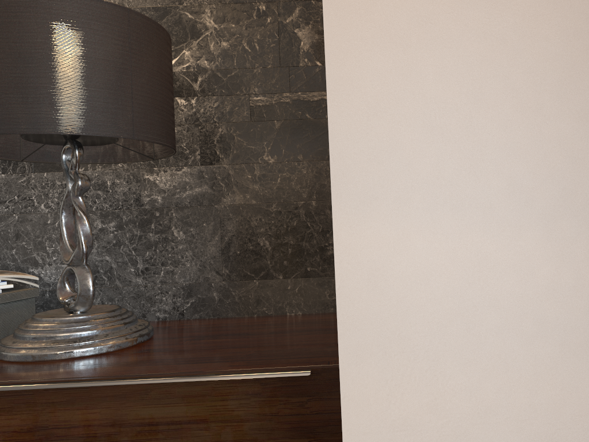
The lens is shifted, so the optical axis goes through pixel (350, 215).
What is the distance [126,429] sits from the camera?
113 centimetres

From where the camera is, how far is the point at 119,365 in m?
1.24

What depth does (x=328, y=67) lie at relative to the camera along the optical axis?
2.92 feet

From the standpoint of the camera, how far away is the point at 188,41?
6.09ft

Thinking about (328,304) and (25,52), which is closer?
(25,52)

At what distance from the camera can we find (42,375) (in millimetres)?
1179

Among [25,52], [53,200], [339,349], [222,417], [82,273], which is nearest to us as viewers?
[339,349]

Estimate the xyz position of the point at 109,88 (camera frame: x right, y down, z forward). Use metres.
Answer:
(-0.63, -0.33, 1.32)

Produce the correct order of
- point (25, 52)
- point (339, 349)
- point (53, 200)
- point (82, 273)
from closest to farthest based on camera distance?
point (339, 349) < point (25, 52) < point (82, 273) < point (53, 200)

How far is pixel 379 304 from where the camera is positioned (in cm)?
89

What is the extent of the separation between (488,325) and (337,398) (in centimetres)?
42

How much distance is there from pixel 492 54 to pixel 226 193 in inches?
46.8

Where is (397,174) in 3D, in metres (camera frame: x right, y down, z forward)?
(0.08, -0.07, 0.90)

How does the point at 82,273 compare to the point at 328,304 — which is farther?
the point at 328,304

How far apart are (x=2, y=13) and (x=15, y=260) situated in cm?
96

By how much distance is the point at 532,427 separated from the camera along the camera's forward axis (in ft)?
2.99

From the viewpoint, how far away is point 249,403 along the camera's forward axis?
114cm

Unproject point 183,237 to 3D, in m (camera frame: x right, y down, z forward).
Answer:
(-0.61, 0.08, 1.84)

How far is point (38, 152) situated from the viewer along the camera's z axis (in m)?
1.72

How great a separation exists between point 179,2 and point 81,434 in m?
1.47

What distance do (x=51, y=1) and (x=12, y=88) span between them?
24 cm

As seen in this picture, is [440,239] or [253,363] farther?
[253,363]

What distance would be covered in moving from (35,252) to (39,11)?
3.11 ft
